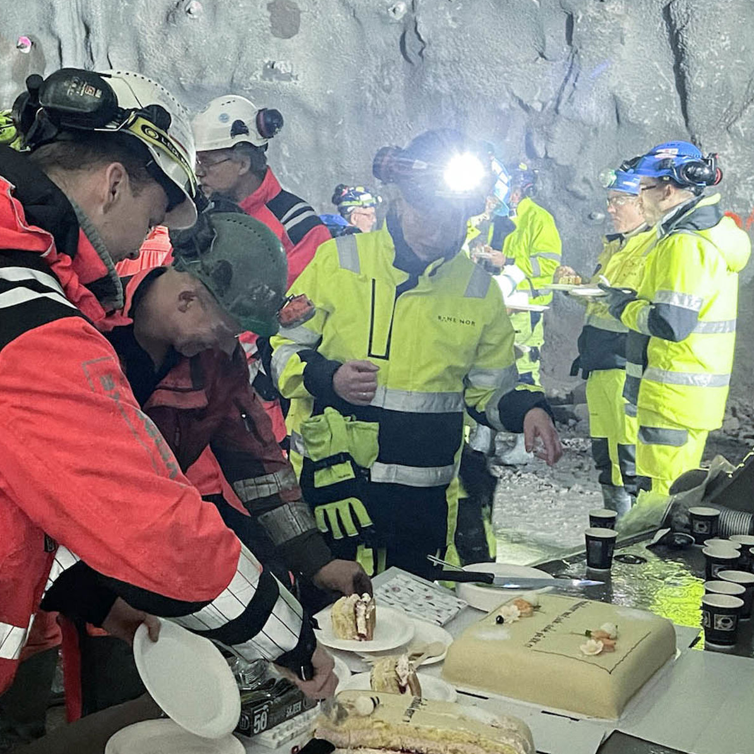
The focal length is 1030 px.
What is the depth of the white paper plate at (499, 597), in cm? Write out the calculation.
Opposite edges: (456, 593), (548, 574)
Physical size ≈ 17.8 cm
Apparent size = √((548 - 456)² + (593 - 574)²) = 94 px
Distance = focal length · physical size / apparent size = 1030 · 17.8 / 94 = 195.0 cm
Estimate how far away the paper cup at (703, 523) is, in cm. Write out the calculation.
Opposite edges: (702, 506), (702, 543)
Physical size ≈ 8.9 cm
Apparent size = 543 - 506 = 37 px
Distance = focal length · physical size / apparent size = 1030 · 8.9 / 37 = 247.8 cm
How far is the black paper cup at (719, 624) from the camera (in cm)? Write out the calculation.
Opposite edges: (722, 593), (722, 648)
Physical size ≈ 9.5 cm
Apparent size = 648 - 593 = 55 px
Distance = focal length · physical size / apparent size = 1030 · 9.5 / 55 = 177.9 cm
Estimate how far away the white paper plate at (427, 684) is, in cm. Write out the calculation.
Opposite edges: (341, 681), (456, 692)
Physical size ≈ 17.4 cm
Apparent size = √((456 - 341)² + (692 - 681)²) = 116 px
Distance = focal length · physical size / apparent size = 1030 · 17.4 / 116 = 154.5 cm
